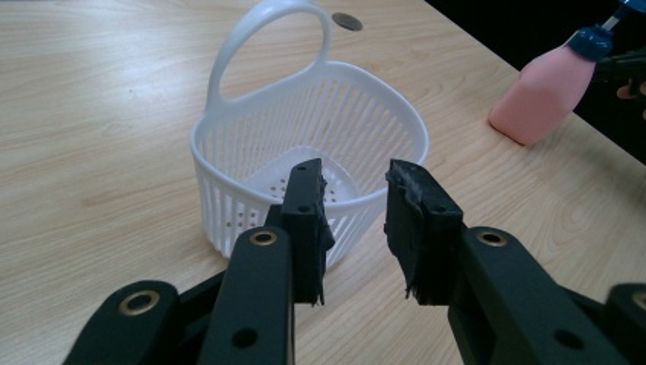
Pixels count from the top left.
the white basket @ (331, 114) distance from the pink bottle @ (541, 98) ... 29.6 centimetres
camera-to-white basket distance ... 25.2 centimetres
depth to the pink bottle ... 39.2 centimetres
